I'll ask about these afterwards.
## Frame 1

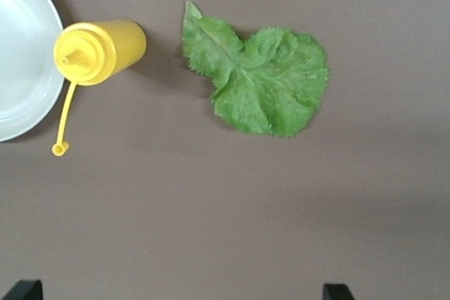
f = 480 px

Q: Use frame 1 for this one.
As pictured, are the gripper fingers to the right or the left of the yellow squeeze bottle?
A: right
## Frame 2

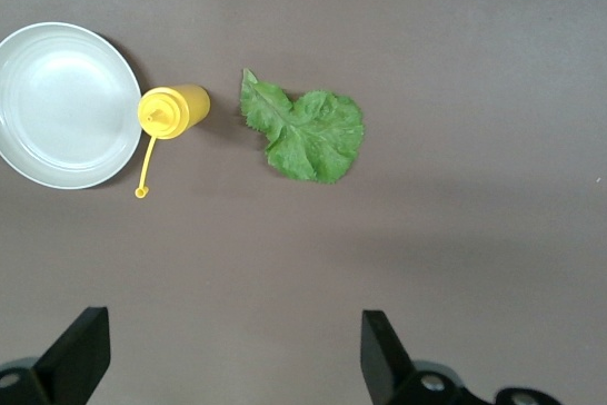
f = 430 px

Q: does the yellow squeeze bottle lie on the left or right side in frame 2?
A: left
